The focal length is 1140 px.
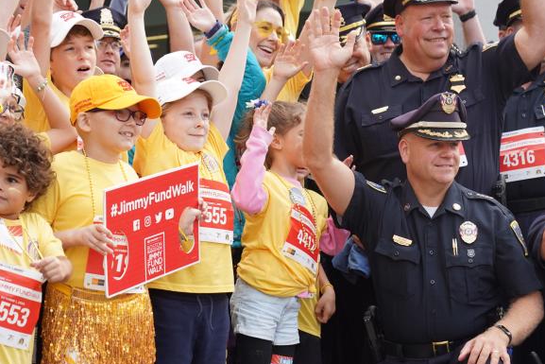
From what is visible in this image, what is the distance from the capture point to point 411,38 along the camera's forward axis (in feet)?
19.0

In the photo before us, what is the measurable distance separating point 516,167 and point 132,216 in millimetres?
2305

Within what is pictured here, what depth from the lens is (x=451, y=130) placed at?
502 centimetres

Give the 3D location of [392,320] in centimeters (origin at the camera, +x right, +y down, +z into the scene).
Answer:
(54, 63, 518)

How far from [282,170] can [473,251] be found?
1.02 metres

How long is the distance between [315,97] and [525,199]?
1.55 meters

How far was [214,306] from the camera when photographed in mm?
4743

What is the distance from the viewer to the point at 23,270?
13.4ft

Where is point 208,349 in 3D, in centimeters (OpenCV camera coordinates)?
(-26, 69, 469)

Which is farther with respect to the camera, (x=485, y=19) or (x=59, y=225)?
(x=485, y=19)

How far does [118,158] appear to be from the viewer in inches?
182

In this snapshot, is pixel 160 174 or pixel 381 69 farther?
pixel 381 69

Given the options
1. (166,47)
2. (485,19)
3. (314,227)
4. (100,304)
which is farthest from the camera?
(166,47)

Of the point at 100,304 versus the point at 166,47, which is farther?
the point at 166,47

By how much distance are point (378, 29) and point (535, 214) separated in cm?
160

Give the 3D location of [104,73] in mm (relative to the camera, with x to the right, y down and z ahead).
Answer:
(-844, -545, 5738)

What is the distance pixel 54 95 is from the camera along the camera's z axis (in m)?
4.91

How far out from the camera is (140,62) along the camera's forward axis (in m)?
4.91

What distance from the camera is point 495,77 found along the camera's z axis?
5734 mm

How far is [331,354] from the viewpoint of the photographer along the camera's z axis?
20.3 feet

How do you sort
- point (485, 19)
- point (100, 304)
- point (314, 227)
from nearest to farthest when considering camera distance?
point (100, 304), point (314, 227), point (485, 19)

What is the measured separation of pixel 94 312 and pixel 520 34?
256 centimetres

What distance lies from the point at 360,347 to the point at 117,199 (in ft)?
7.18
